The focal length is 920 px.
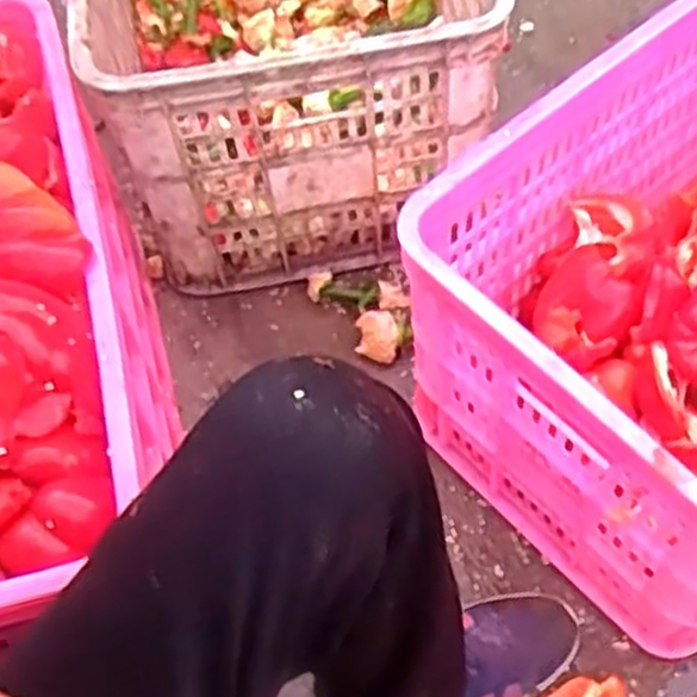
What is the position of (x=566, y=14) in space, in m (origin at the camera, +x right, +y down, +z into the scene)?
(0.284, -0.425, 1.201)

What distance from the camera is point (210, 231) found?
2.987 ft

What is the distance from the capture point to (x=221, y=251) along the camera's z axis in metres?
0.94

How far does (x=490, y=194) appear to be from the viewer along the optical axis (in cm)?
70.8

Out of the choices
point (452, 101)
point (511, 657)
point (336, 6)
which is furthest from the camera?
point (336, 6)

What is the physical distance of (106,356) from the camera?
60.4 cm

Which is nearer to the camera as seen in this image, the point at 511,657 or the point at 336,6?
the point at 511,657

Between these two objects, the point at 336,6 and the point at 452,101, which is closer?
the point at 452,101

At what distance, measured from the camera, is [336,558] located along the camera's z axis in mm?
404

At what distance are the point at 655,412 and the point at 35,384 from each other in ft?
1.49

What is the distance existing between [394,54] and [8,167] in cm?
30.6

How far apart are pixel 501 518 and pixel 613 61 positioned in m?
0.40

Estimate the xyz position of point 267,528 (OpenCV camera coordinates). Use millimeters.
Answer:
(-33, 76, 384)

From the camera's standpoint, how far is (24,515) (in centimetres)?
55.2

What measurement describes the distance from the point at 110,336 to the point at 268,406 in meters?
0.25

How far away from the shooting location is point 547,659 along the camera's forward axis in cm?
72.0

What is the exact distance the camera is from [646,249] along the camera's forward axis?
30.79 inches

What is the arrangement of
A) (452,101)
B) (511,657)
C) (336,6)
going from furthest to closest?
(336,6)
(452,101)
(511,657)

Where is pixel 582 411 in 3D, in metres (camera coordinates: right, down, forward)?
(0.152, 0.042, 0.585)

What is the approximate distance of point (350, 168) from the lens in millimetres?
860

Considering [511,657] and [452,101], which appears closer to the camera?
[511,657]

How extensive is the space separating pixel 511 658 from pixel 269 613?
39.4 cm

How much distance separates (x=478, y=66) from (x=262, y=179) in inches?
8.68
